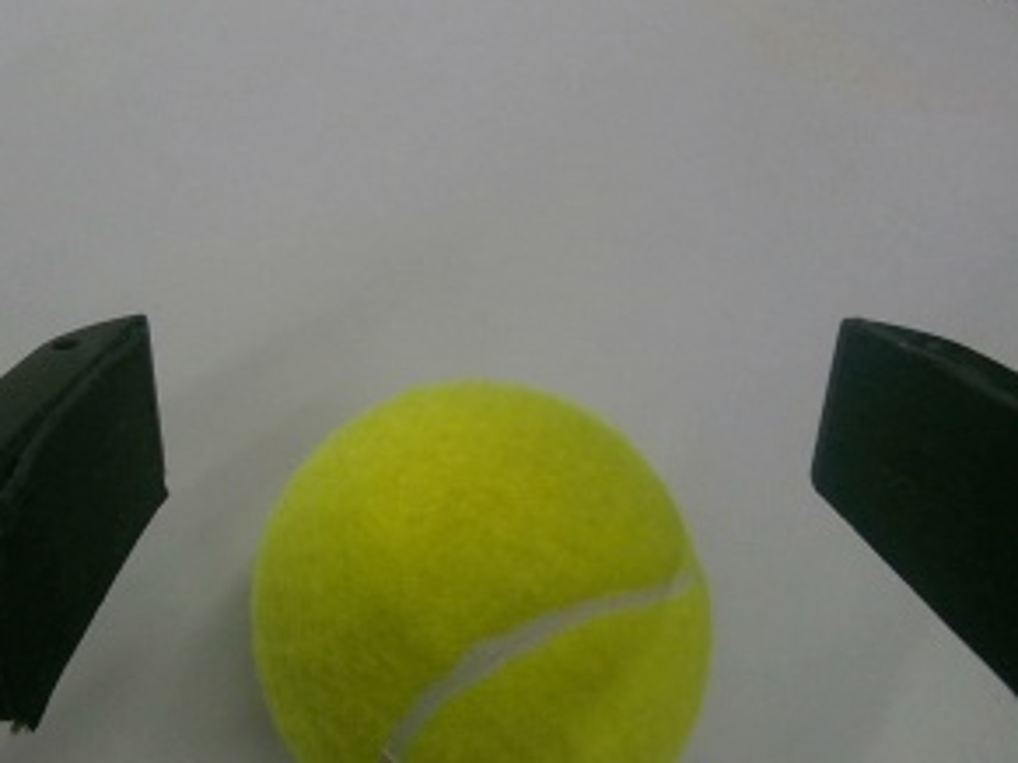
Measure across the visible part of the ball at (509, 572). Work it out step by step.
Actual size: about 5.9 cm
Endpoints: (257, 572), (701, 572)
Size in the image = 701 - 257 = 444 px
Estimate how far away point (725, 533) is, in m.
0.17
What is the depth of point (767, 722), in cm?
15.5
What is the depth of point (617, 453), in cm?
10.3
